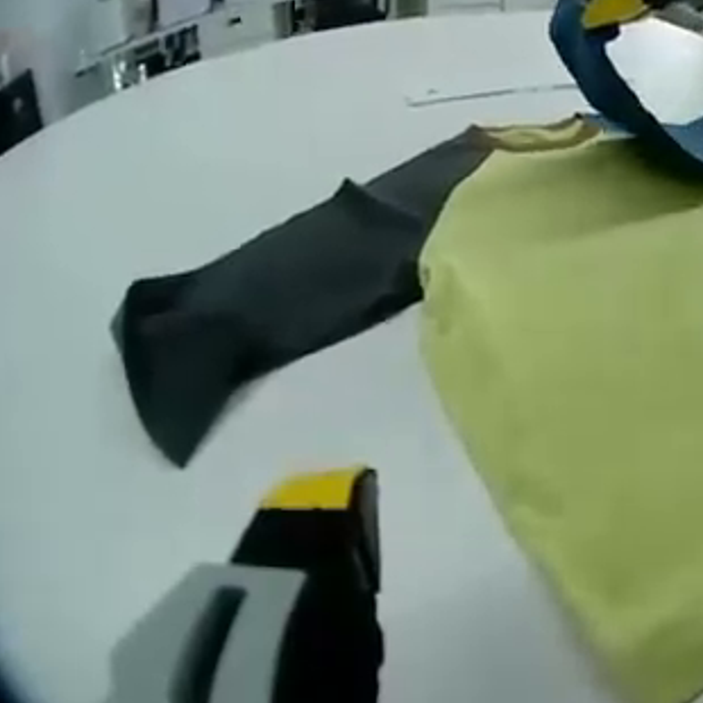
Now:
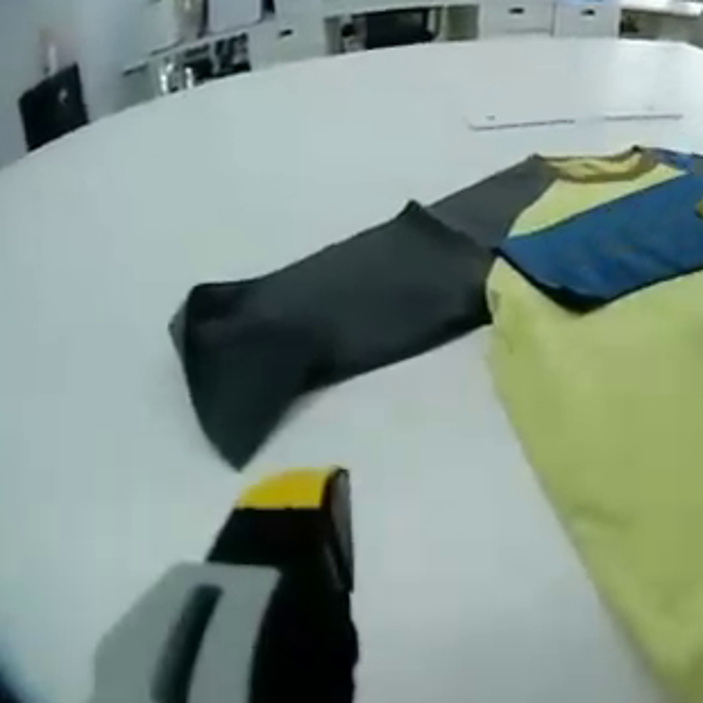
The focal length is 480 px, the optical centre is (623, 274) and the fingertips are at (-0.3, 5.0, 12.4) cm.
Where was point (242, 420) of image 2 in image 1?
[182, 417]
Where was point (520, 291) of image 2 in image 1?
[452, 264]
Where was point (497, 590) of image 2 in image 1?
[437, 579]
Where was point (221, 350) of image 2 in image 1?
[160, 346]
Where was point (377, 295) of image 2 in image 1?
[311, 279]
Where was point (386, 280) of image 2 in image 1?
[320, 262]
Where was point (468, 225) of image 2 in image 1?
[402, 201]
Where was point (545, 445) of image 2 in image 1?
[479, 424]
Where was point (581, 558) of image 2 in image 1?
[520, 544]
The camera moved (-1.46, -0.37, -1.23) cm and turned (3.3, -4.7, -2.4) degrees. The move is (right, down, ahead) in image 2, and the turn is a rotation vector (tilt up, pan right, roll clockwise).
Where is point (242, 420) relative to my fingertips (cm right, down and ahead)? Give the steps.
Same point in image 1: (182, 417)
Lens distortion: too large to triangulate
Estimated depth ~ 18.1 cm
Right of the camera ~ -19.7 cm
Down from the camera ~ 7.6 cm
From the fingertips = (right, down, depth) - fingertips = (-19.7, 7.6, 18.1) - (-0.3, 5.0, 12.4) = (-19.4, 2.6, 5.7) cm
If I closed now, would that point be between the fingertips? no
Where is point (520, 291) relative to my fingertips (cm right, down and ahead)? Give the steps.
Same point in image 1: (452, 264)
Lens distortion: too large to triangulate
Estimated depth ~ 29.1 cm
Right of the camera ~ -6.4 cm
Down from the camera ~ 1.0 cm
From the fingertips = (right, down, depth) - fingertips = (-6.4, 1.0, 29.1) - (-0.3, 5.0, 12.4) = (-6.1, -4.0, 16.7) cm
If I closed now, would that point be between the fingertips? no
